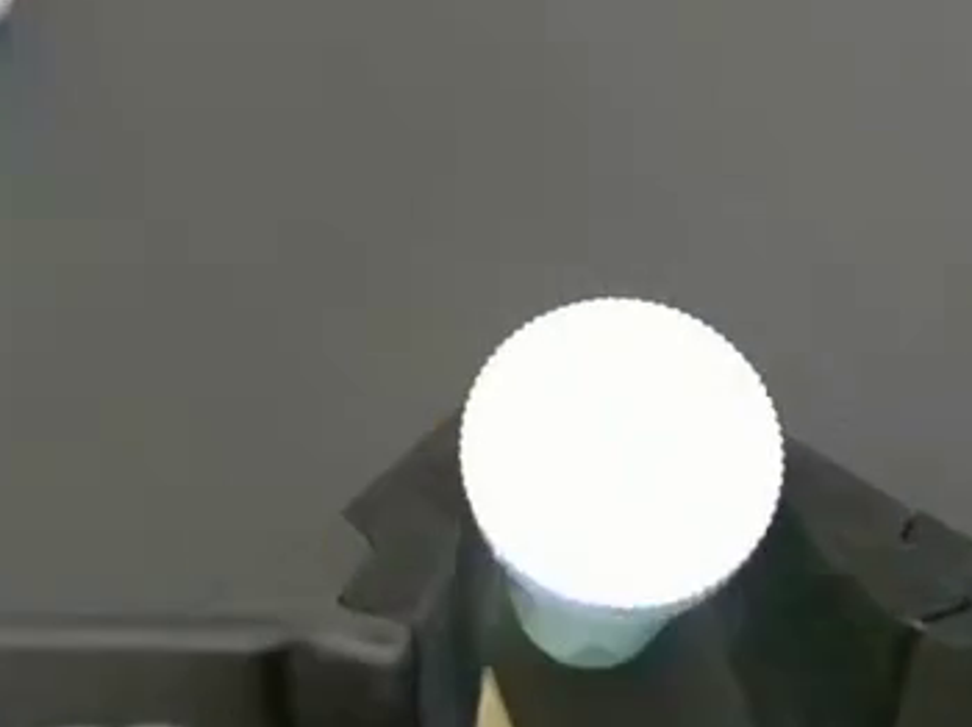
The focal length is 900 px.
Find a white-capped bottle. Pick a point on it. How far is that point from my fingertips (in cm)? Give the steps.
Where the fingertips would meet: pixel (591, 432), depth ~ 10.9 cm
White-capped bottle: pixel (617, 464), depth ~ 7.4 cm
Ahead = object depth - fingertip depth = 7.4 - 10.9 = -3.5 cm
Right of the fingertips ~ -0.1 cm
Down from the fingertips ~ -0.3 cm
Distance = sqrt(ahead**2 + right**2 + down**2) = sqrt((-3.5)**2 + (-0.1)**2 + (-0.3)**2) = 3.5 cm
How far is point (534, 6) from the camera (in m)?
0.183
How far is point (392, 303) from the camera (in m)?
0.161
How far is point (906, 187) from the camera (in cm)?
15.3
